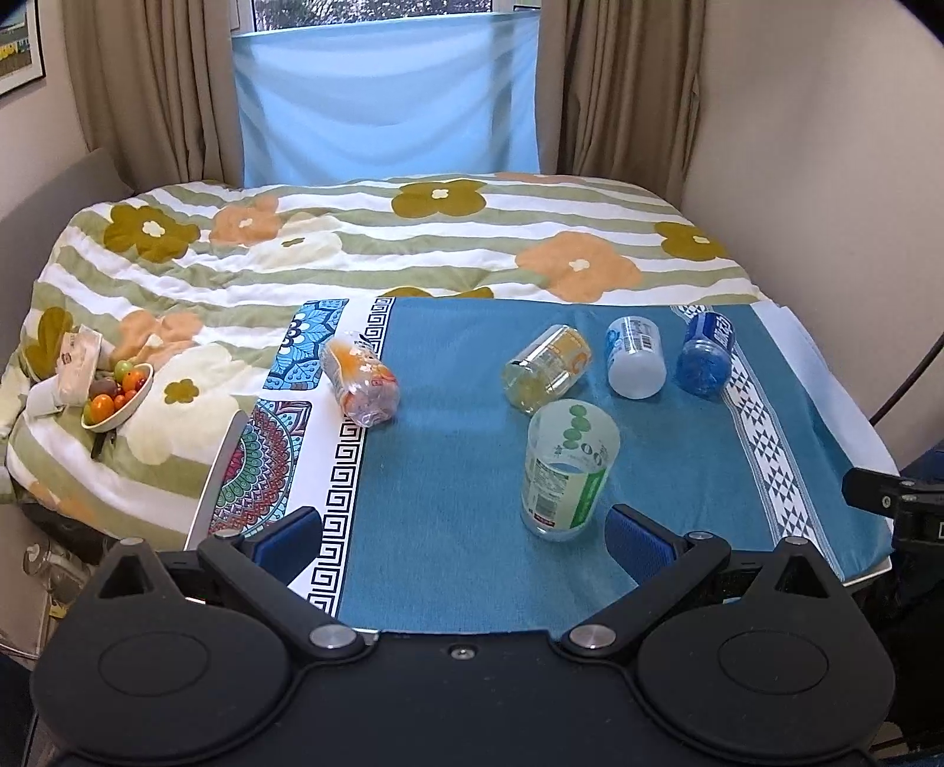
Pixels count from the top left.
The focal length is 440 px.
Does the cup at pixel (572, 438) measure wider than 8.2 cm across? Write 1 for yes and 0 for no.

0

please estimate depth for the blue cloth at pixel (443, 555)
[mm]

around 347 mm

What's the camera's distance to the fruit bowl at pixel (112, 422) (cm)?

around 64.9 cm

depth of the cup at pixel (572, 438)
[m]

around 0.287 m

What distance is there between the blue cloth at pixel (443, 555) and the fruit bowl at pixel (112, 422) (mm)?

around 730 mm

